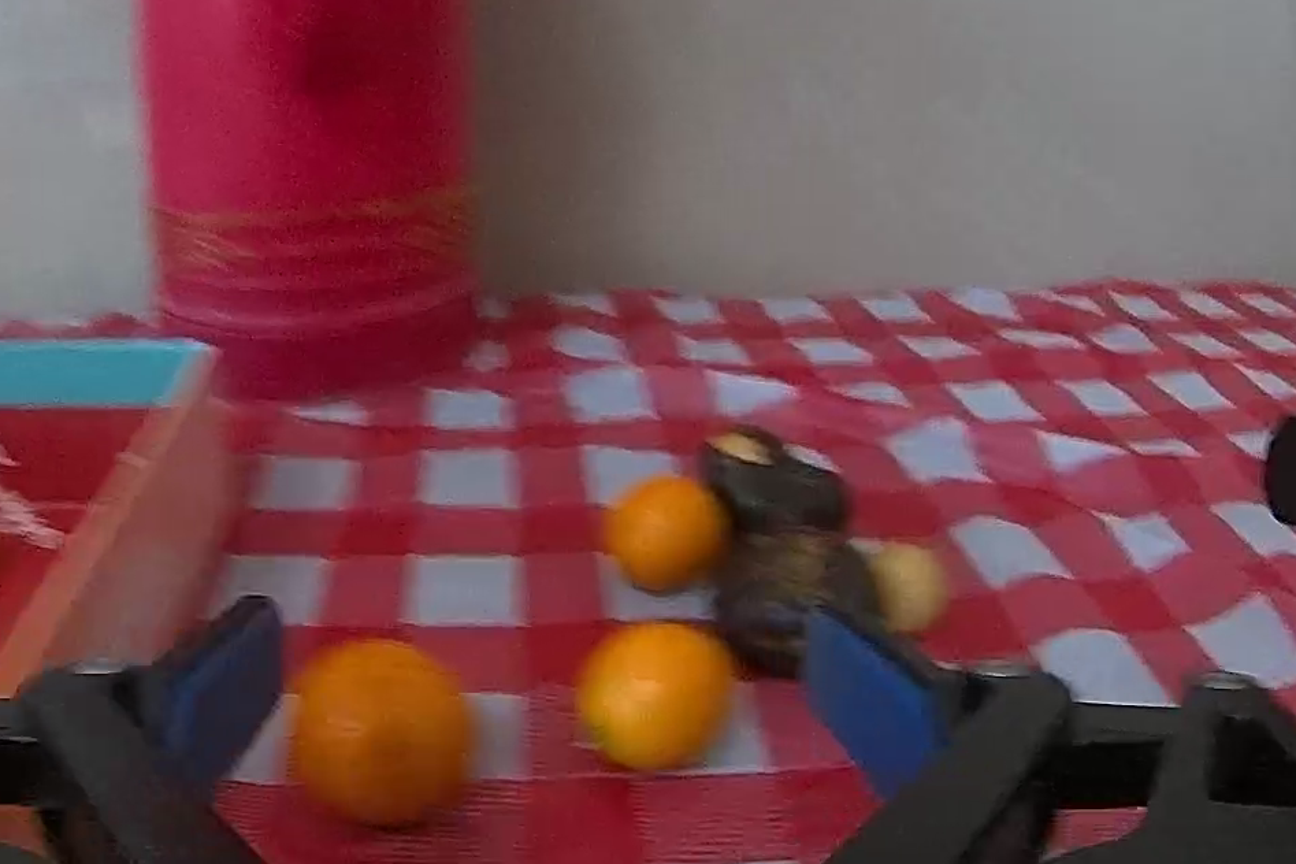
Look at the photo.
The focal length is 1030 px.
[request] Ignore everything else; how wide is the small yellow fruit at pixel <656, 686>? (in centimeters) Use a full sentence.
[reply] Width-wise, the small yellow fruit at pixel <656, 686> comes in at 3cm.
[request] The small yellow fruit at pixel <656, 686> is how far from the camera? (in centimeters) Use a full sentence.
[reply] The small yellow fruit at pixel <656, 686> is at a depth of 20cm.
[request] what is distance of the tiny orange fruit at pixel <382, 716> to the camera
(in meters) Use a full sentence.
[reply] Along the camera's viewing axis, the tiny orange fruit at pixel <382, 716> is 0.19m out.
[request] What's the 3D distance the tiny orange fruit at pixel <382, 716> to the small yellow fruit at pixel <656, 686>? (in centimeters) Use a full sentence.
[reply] The real-world distance between the tiny orange fruit at pixel <382, 716> and the small yellow fruit at pixel <656, 686> is approximately 6cm.
